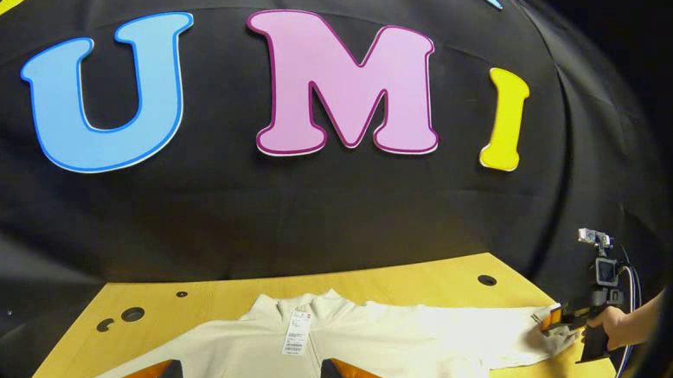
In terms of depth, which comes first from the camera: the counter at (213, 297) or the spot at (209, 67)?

The spot at (209, 67)

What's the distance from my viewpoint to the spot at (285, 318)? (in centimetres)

44.1 cm

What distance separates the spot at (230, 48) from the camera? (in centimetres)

37.9 cm

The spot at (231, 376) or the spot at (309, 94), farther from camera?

The spot at (309, 94)

